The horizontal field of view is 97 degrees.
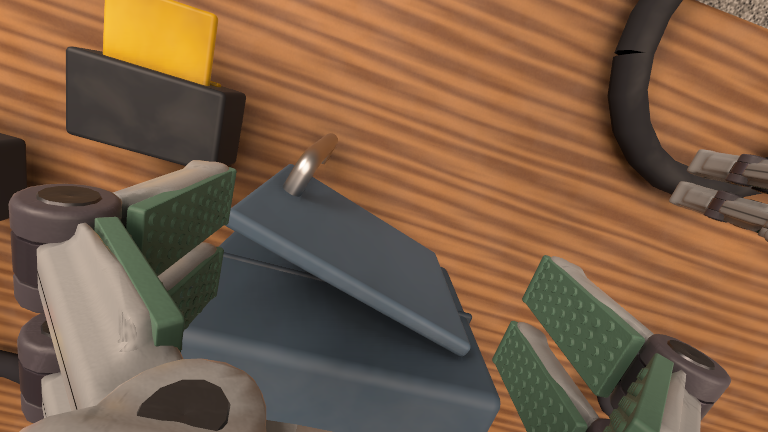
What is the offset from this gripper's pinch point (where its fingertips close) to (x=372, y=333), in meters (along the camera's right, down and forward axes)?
(-0.006, 0.058, 0.103)

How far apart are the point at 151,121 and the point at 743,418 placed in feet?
3.231

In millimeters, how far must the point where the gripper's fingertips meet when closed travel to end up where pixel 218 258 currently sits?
57

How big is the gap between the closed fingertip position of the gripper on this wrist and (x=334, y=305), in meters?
0.131

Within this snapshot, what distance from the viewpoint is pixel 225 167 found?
0.355 ft

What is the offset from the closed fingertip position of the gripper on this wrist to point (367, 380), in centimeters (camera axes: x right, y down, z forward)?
(-0.8, 7.4, 7.0)

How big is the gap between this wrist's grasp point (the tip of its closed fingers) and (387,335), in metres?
0.121

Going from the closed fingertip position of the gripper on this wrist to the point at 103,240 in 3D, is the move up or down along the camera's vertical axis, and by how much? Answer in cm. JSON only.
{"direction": "up", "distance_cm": 1.8}

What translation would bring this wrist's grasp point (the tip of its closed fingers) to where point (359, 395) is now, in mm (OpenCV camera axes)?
(-12, 84, 72)

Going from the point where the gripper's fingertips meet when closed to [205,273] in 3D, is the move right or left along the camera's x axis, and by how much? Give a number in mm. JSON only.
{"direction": "left", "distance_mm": 57}

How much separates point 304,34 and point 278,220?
0.262 m

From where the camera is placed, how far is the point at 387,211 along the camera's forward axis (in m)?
0.447

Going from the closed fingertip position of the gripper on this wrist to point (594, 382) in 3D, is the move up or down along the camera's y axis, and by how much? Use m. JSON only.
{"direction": "down", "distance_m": 0.022}

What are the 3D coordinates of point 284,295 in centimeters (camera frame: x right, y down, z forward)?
(-7.1, 5.6, 24.0)

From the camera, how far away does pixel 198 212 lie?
0.308 ft

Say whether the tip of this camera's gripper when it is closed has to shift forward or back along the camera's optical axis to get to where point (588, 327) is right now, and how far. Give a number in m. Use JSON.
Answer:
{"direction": "back", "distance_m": 0.030}

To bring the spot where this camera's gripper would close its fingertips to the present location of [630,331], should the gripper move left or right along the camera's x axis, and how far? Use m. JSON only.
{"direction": "right", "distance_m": 0.064}

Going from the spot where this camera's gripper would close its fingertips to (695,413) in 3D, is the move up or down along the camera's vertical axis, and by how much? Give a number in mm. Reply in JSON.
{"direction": "down", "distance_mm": 18}

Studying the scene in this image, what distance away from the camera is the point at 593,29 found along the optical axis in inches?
15.04

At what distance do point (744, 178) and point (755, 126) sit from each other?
0.880ft
